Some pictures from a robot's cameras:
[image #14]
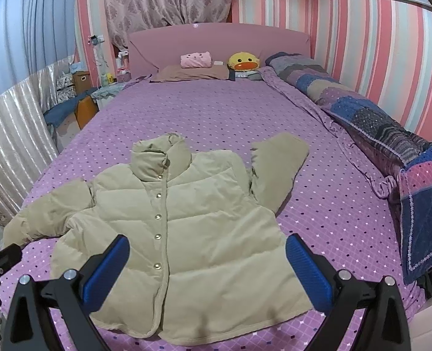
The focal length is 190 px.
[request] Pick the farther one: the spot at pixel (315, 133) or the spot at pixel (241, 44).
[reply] The spot at pixel (241, 44).
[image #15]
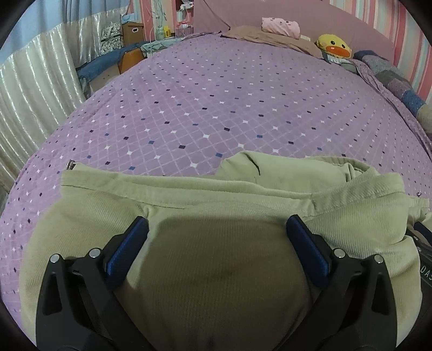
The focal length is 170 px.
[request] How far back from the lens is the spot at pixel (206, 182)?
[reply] About 15.0cm.
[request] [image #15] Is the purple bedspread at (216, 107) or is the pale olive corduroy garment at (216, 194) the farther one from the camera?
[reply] The purple bedspread.
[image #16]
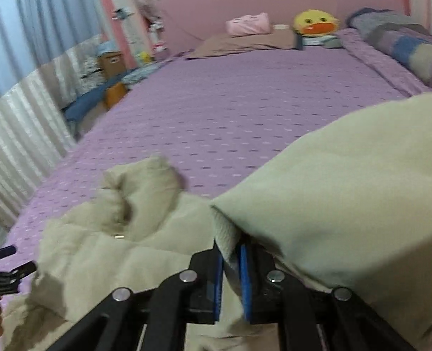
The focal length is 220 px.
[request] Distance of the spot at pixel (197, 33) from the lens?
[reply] About 148.3cm.
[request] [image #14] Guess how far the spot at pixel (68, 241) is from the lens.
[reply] About 30.3cm.
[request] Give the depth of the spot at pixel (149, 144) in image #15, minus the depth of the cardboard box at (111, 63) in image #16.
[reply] -160.7cm.
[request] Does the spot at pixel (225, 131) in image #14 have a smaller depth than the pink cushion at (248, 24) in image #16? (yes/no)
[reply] Yes.
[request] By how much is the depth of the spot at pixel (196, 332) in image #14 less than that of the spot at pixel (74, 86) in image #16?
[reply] 146.8cm.
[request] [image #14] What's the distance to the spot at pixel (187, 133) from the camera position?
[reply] About 78.9cm.
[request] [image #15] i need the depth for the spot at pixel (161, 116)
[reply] About 26.1cm.
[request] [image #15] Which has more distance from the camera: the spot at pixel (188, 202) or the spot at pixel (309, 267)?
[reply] The spot at pixel (188, 202).
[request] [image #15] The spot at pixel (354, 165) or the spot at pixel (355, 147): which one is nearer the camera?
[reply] The spot at pixel (354, 165).
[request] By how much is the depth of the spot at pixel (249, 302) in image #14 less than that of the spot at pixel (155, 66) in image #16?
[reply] 136.7cm.
